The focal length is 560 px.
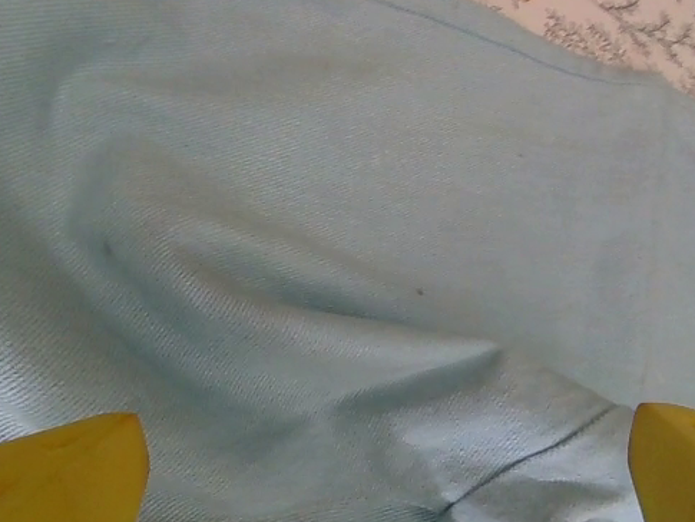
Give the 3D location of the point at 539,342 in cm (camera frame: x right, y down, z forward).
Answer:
(8.5, 3.6, 24.5)

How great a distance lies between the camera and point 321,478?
0.202m

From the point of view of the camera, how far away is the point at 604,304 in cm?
26.3

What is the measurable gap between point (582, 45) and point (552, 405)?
0.639ft

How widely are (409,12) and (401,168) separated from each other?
0.243 feet

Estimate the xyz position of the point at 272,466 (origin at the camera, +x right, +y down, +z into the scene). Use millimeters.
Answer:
(-25, 70, 195)

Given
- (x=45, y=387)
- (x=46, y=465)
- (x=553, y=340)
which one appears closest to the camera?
(x=46, y=465)

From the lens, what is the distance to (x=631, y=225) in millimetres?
277

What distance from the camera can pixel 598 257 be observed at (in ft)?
0.872

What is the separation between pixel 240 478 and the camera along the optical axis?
0.191 m

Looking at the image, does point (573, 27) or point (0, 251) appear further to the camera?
point (573, 27)

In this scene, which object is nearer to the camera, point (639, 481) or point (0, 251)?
point (639, 481)

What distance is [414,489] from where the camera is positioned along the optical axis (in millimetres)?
207

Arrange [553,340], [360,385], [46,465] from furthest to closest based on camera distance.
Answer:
[553,340] > [360,385] > [46,465]

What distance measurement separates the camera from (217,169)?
0.201 m

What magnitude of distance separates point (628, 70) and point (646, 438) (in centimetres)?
26.7

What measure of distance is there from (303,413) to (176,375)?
46mm

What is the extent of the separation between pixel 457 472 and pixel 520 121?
0.159 m

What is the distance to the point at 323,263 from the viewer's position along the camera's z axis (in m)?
0.212

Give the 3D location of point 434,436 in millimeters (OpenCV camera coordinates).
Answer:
(31, 62, 199)

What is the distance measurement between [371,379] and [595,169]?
16.0 centimetres

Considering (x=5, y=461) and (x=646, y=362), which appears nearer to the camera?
(x=5, y=461)

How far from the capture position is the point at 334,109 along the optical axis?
0.726ft
